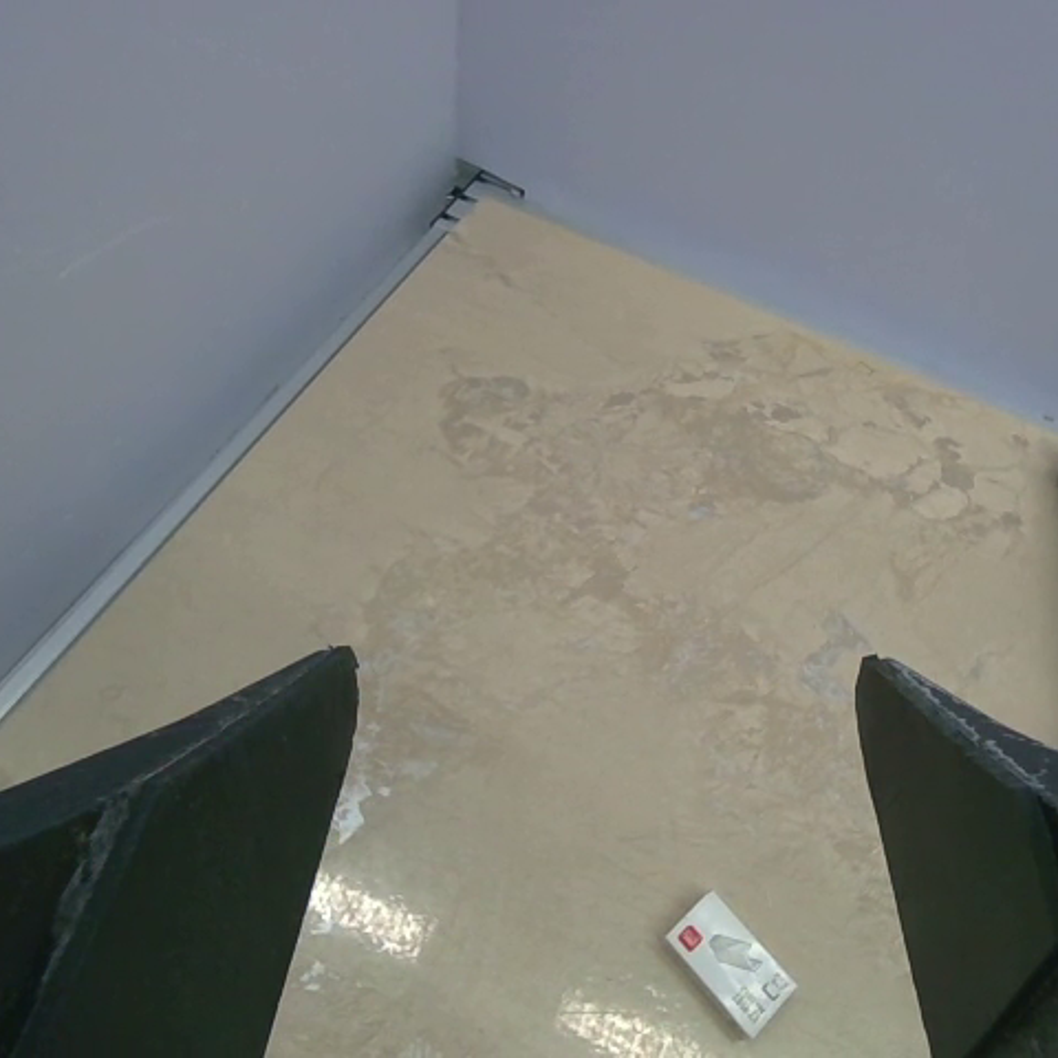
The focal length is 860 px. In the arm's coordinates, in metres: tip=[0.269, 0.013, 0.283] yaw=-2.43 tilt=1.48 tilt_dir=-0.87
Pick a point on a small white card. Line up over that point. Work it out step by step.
Small white card: at (719, 948)
Going straight down, the gripper lands at: (503, 968)
Gap right in the picture ~ 0.091 m
Gap up in the picture ~ 0.007 m
Picture right, in the arm's axes = (cos(yaw), sin(yaw)) = (cos(-2.43), sin(-2.43)) = (-0.757, -0.653)
Picture up, in the arm's axes = (-sin(yaw), cos(yaw)) = (0.653, -0.757)
Move = gap right * picture right + gap up * picture up = 0.091 * (-0.757, -0.653) + 0.007 * (0.653, -0.757) = (-0.064, -0.065) m
Target = tip + move = (0.269, 0.013) + (-0.064, -0.065) = (0.205, -0.052) m
Distance to move = sqrt((-0.064)**2 + (-0.065)**2) = 0.091 m
Already lined up (within 0.02 m)? 0.091 >= 0.02, so no
